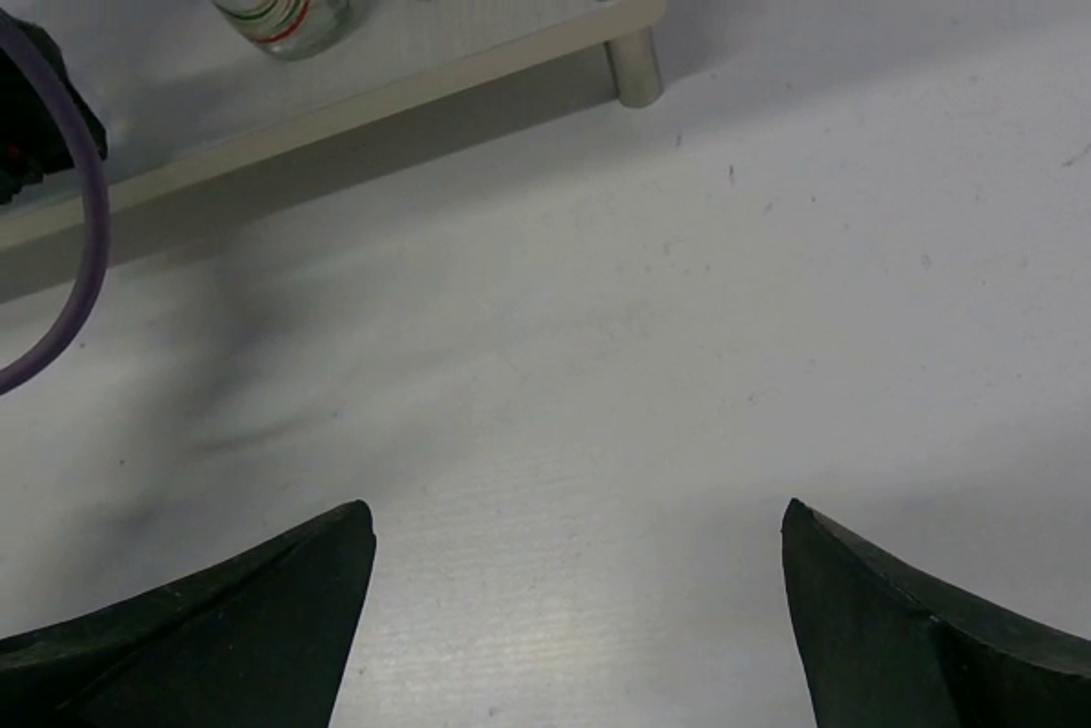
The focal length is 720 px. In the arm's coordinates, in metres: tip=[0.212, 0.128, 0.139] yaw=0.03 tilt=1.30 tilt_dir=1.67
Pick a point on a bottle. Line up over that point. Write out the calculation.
Bottle: at (285, 28)
Spot straight below the gripper: (682, 626)
Offset right in the image ≈ -0.165 m
Offset up in the image ≈ 0.274 m
Image right, in the arm's axes = (cos(yaw), sin(yaw)) = (cos(0.03), sin(0.03)) = (1.000, 0.030)
Image up, in the arm's axes = (-sin(yaw), cos(yaw)) = (-0.030, 1.000)
Move = offset right × image right + offset up × image up = -0.165 × (1.000, 0.030) + 0.274 × (-0.030, 1.000) = (-0.173, 0.269) m
Target = tip + move = (0.212, 0.128) + (-0.173, 0.269) = (0.039, 0.397) m
Length of the move = √((-0.173)² + 0.269²) = 0.320 m
Lined up before the move (within 0.02 m)? 0.320 ≥ 0.02, so no
